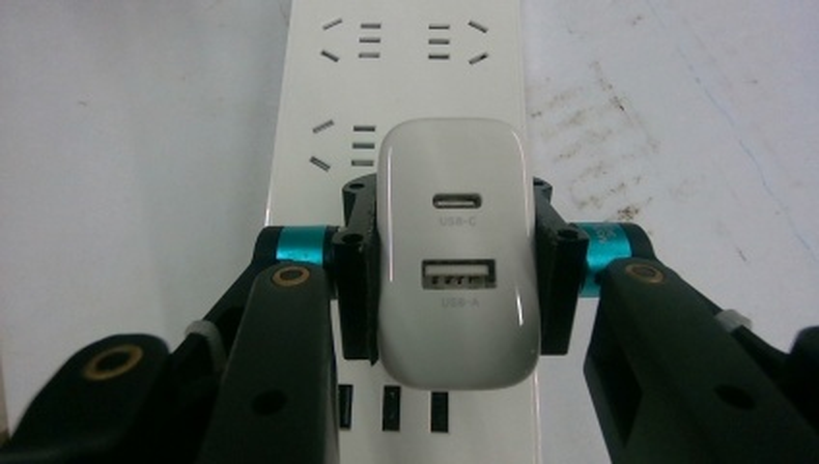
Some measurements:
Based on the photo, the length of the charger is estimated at 6 centimeters.
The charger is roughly 3 centimeters across.
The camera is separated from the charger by 9 centimeters.
